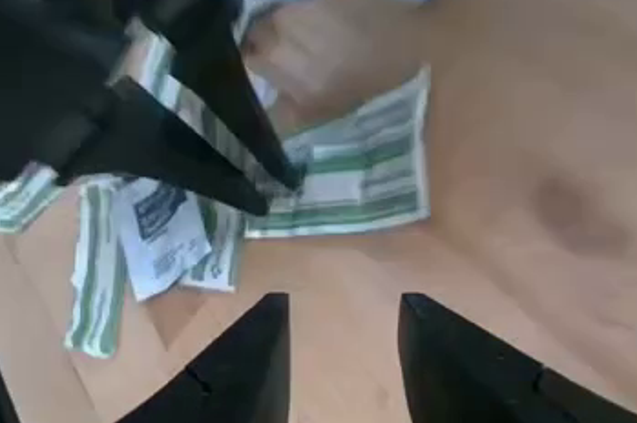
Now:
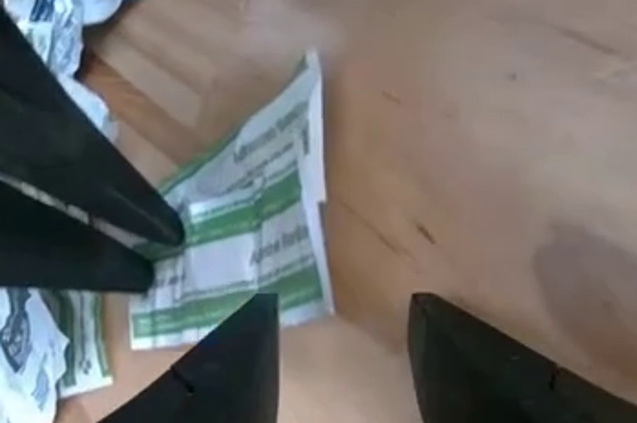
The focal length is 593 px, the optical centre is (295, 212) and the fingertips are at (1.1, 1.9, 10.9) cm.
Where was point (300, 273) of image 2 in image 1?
[396, 196]
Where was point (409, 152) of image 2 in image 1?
[476, 134]
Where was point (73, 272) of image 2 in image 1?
[220, 182]
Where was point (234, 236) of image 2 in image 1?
[347, 170]
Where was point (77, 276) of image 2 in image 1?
[222, 187]
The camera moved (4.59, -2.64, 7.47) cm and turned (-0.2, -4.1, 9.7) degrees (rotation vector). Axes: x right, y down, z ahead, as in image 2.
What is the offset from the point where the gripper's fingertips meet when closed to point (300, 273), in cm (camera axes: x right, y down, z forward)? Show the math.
Same point in image 1: (396, 196)
Lens distortion: small
Corrected for the turn = (396, 196) rotated by (0.2, 4.1, -9.7) degrees = (436, 173)
Parallax in x = 436 − 300 = 136 px
Pixels from centre = 436 − 295 = 141 px
Depth = (focal length × move right − pixels from centre × move ahead) / parallax = (593 × 4.59 − 141 × 7.47) / 136 = (2721.87 − 1053.27) / 136 = 1668.6 / 136 = 12.3 cm
Right of the camera = (x − centre x) × depth / focal length = (300 − 295) × 12.3 / 593 = 0.1 cm
Down from the camera = (y − centre y) × depth / focal length = (273 − 212) × 12.3 / 593 = 1.3 cm
From the fingertips = (right, down, depth) − fingertips = (0.1, 1.3, 12.3) − (1.1, 1.9, 10.9) = (-1.0, -0.6, 1.4) cm
Between the fingers? maybe
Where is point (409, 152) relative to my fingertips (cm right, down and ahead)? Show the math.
Same point in image 1: (476, 134)
Lens distortion: small
Corrected for the turn = (476, 134) rotated by (0.2, 4.1, -9.7) degrees = (507, 96)
Parallax in x = 507 − 409 = 98 px
Pixels from centre = 507 − 295 = 212 px
Depth = (focal length × move right − pixels from centre × move ahead) / parallax = (593 × 4.59 − 212 × 7.47) / 98 = (2721.87 − 1583.64) / 98 = 1138.23 / 98 = 11.6 cm
Right of the camera = (x − centre x) × depth / focal length = (409 − 295) × 11.6 / 593 = 2.2 cm
Down from the camera = (y − centre y) × depth / focal length = (152 − 212) × 11.6 / 593 = -1.2 cm
From the fingertips = (right, down, depth) − fingertips = (2.2, -1.2, 11.6) − (1.1, 1.9, 10.9) = (1.1, -3.1, 0.7) cm
Between the fingers? no
